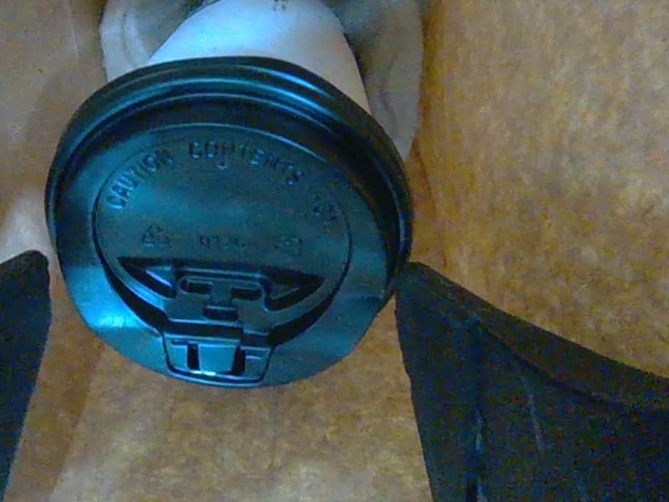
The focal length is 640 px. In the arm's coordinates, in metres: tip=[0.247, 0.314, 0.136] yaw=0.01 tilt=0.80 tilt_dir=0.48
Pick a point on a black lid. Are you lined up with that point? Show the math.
Black lid: pixel (232, 210)
Where the gripper would land if lowered straight down: (220, 267)
Offset right in the picture: about -0.002 m
Offset up in the picture: about 0.020 m
Picture right, in the arm's axes = (cos(yaw), sin(yaw)) = (cos(0.01), sin(0.01)) = (1.000, 0.010)
Picture up, in the arm's axes = (-sin(yaw), cos(yaw)) = (-0.010, 1.000)
Move = offset right * picture right + offset up * picture up = -0.002 * (1.000, 0.010) + 0.020 * (-0.010, 1.000) = (-0.002, 0.020) m
Goal = tip + move = (0.247, 0.314) + (-0.002, 0.020) = (0.245, 0.334) m
Distance to move = sqrt((-0.002)^2 + 0.020^2) = 0.02010 m
Lined up (within 0.02 m)? 0.02010 >= 0.02, so no
